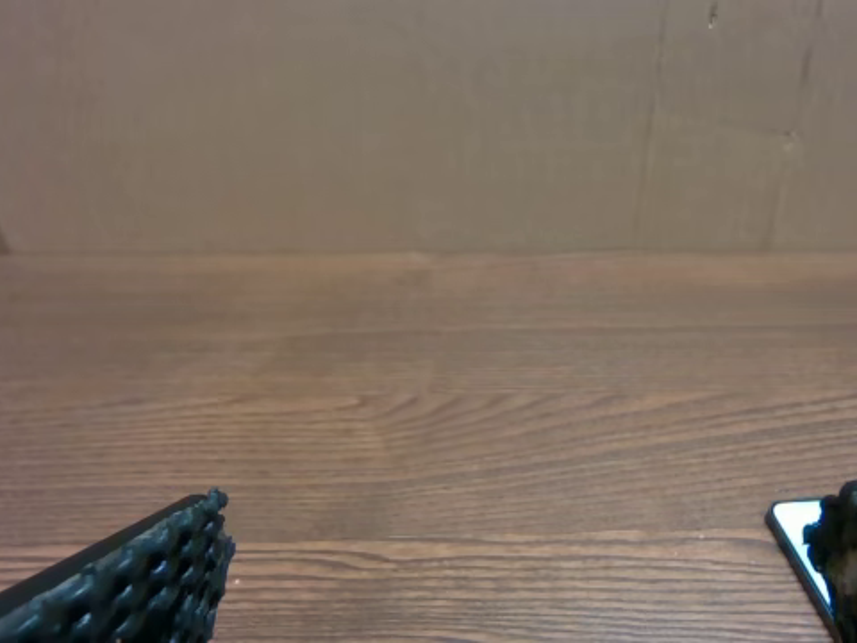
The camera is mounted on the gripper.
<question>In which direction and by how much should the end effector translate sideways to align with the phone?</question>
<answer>Roughly 6.0 in right.</answer>
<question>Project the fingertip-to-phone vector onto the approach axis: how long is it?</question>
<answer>Approximately 6.2 in.</answer>
